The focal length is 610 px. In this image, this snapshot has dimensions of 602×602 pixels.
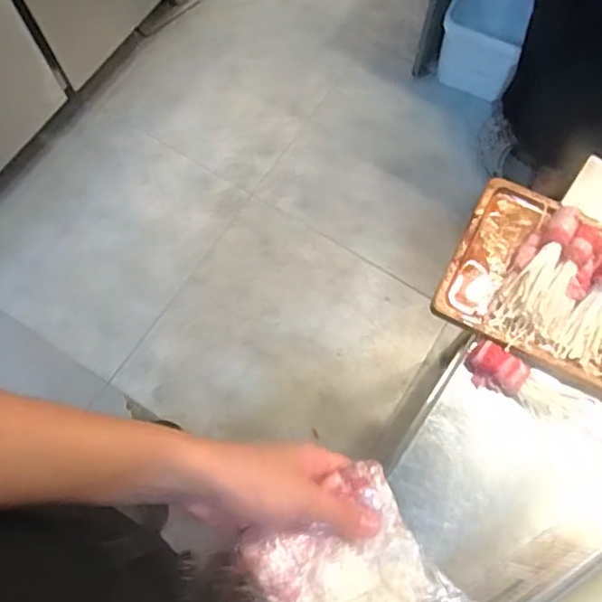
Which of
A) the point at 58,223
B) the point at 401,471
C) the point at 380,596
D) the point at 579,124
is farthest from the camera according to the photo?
the point at 58,223

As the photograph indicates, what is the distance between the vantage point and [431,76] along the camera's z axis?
5.489 ft

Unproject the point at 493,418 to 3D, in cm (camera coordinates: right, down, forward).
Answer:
(19.4, 11.8, 61.6)

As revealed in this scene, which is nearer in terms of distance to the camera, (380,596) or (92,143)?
(380,596)

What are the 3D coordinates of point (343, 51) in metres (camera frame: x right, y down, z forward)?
(0.122, -0.706, 1.727)

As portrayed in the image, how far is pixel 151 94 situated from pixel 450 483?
53.32 inches

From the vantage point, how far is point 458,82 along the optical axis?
1.640m

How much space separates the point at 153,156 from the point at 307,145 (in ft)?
1.349

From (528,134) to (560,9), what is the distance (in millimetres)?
289

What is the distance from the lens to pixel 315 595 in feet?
1.448

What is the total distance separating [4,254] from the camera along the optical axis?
154.2 centimetres

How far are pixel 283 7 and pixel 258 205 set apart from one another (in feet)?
1.926

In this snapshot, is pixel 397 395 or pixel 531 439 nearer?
pixel 531 439

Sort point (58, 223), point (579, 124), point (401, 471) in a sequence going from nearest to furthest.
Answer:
point (401, 471) → point (579, 124) → point (58, 223)

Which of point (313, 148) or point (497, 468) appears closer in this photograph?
point (497, 468)

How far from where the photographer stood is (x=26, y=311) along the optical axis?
1498 millimetres

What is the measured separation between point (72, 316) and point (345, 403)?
70.2 cm

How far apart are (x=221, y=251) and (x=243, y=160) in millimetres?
263

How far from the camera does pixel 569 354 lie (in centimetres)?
62.3

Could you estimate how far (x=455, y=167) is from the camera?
1594mm

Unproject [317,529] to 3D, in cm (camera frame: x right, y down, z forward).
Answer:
(1.3, 17.3, 46.2)

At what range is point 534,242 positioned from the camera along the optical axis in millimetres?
652

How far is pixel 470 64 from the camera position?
5.271 ft
